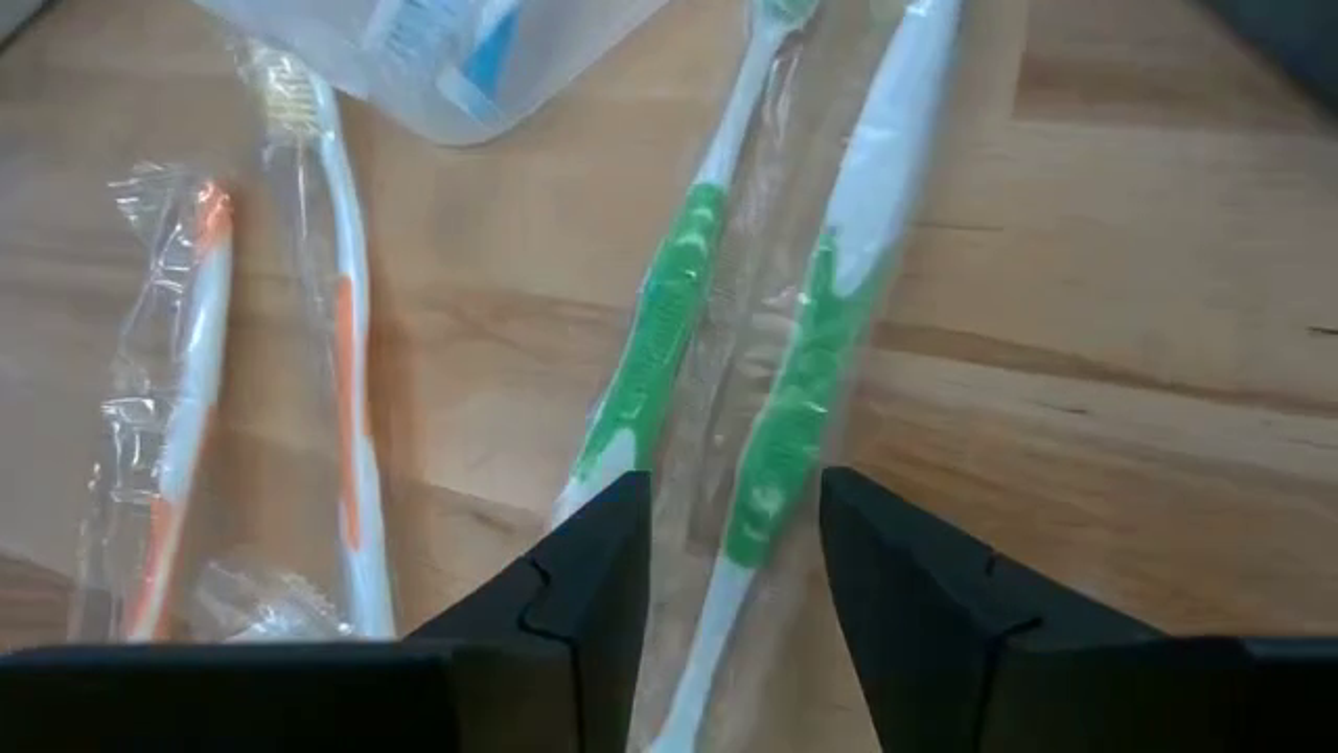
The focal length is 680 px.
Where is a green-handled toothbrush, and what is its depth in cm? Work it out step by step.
Position in the image: (619, 438)
Endpoints: (656, 251), (711, 273)
Size in the image = √((711 - 656)² + (273 - 251)²) = 59 px
Physical size ≈ 1.2 cm
Depth = focal length × physical size / size in the image = 680 × 1.2 / 59 = 13.8 cm
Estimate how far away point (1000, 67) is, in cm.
12.3
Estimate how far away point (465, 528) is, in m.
0.14
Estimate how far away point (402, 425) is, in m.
0.14
